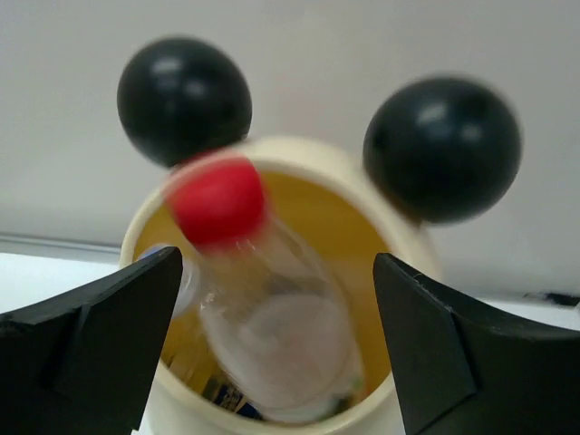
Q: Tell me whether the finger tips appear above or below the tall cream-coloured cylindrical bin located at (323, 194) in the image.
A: Below
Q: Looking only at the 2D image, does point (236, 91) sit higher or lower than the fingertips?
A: Higher
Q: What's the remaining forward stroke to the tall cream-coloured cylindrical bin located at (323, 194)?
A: 4.3 cm
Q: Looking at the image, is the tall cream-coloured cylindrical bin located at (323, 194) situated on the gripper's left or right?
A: Right
